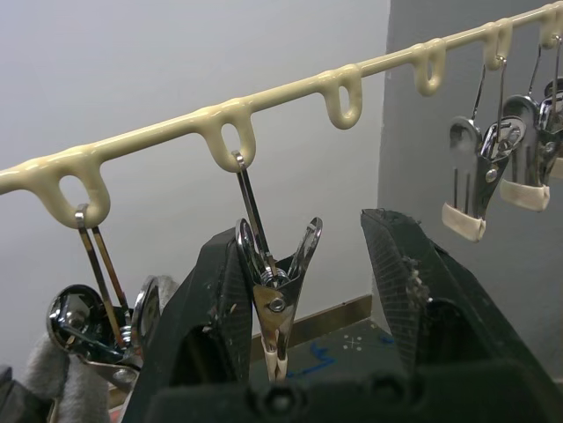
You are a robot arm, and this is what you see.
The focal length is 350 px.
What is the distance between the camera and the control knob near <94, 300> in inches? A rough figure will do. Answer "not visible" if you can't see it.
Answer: not visible
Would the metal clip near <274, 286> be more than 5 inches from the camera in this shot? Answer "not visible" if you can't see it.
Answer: No
